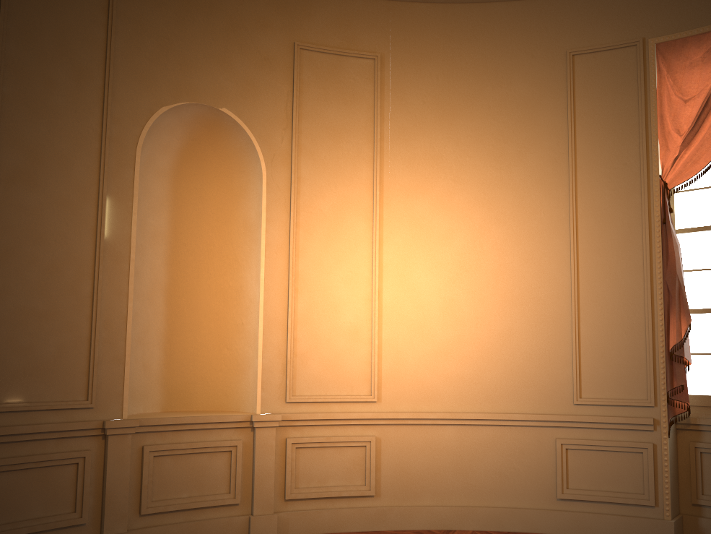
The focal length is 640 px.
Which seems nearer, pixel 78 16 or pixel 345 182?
pixel 78 16

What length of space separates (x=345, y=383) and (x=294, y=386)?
0.40 m

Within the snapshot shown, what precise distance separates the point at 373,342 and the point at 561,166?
2.05 metres

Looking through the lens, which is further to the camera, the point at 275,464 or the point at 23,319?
the point at 275,464

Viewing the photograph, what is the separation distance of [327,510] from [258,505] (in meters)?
0.52

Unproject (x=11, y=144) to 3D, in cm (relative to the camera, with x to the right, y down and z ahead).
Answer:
(-203, -72, 392)

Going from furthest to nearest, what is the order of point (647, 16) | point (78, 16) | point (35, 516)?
point (647, 16)
point (78, 16)
point (35, 516)

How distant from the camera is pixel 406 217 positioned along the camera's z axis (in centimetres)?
517

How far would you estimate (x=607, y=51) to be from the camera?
508 cm

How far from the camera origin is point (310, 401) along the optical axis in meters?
4.80

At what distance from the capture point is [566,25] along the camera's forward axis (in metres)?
5.23

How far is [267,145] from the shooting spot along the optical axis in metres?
5.00

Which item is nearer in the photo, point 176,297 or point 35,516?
point 35,516

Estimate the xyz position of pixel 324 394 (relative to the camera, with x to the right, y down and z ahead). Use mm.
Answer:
(-237, 972, 4863)

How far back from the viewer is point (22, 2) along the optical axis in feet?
13.3

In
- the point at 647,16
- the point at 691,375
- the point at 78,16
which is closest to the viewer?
the point at 78,16

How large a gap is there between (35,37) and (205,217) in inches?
65.2

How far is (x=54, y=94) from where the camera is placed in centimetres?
415

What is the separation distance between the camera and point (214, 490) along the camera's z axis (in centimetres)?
448

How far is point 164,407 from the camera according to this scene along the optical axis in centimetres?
482

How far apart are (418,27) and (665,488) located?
4070 mm

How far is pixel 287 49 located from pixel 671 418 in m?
4.03

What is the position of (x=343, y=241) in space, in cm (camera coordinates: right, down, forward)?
(-9, -20, 507)
